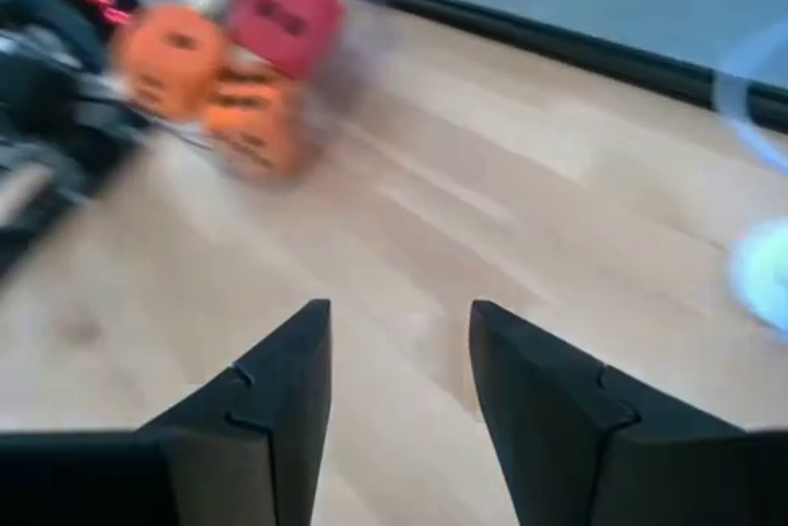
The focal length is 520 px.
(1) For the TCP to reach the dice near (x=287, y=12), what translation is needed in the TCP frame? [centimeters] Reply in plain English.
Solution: Roughly 7.3 cm to the left, 7.8 cm up and 40.0 cm forward.
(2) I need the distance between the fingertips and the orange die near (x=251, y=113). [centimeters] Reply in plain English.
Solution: 39.8 cm from the fingertips.
